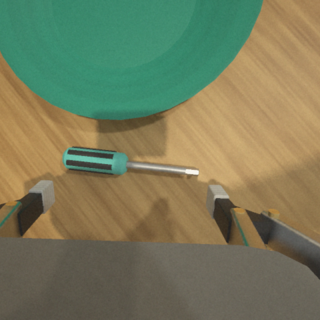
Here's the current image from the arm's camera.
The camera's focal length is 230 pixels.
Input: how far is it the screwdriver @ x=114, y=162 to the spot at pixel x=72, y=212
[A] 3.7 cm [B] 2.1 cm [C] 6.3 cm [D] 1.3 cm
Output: C
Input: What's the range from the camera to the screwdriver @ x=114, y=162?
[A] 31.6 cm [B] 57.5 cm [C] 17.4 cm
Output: C
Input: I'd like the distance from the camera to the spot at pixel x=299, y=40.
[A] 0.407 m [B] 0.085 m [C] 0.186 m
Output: C
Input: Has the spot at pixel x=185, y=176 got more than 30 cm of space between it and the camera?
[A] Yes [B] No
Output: B
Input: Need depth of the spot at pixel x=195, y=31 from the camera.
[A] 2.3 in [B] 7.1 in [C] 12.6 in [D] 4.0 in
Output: B
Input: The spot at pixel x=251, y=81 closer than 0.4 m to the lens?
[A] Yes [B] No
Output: A
